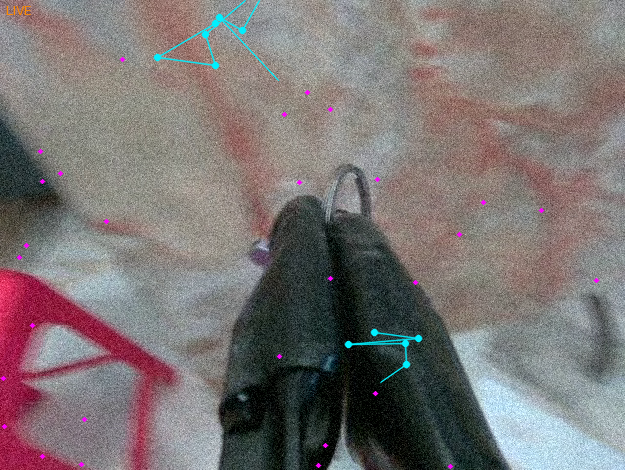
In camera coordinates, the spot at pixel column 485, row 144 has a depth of 352 millimetres.
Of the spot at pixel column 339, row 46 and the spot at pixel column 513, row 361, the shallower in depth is the spot at pixel column 339, row 46.
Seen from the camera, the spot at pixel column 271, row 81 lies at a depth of 272 millimetres.
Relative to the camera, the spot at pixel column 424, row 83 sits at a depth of 302 millimetres.
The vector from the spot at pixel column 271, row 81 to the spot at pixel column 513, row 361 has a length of 833 millimetres.
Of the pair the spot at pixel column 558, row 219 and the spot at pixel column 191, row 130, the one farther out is the spot at pixel column 558, row 219.
